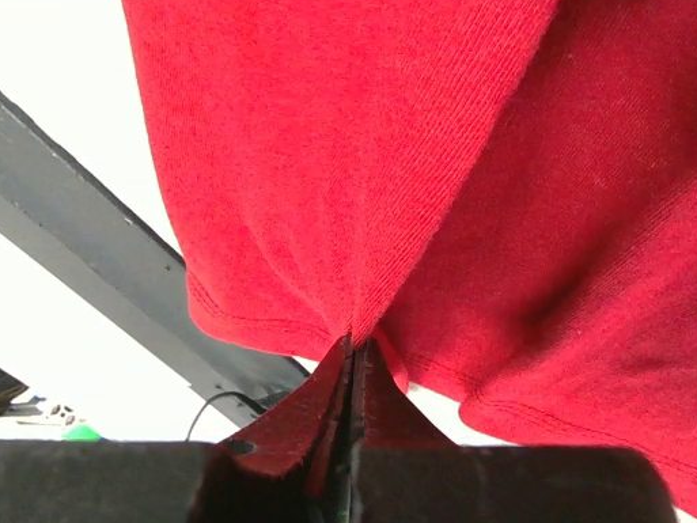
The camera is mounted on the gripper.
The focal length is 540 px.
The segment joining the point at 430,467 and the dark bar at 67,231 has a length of 270 mm.
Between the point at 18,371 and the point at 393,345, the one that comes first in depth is the point at 393,345.
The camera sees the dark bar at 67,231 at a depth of 262 mm.
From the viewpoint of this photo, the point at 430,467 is 32 mm away.
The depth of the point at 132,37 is 143 mm.
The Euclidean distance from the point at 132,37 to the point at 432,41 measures 91 mm.
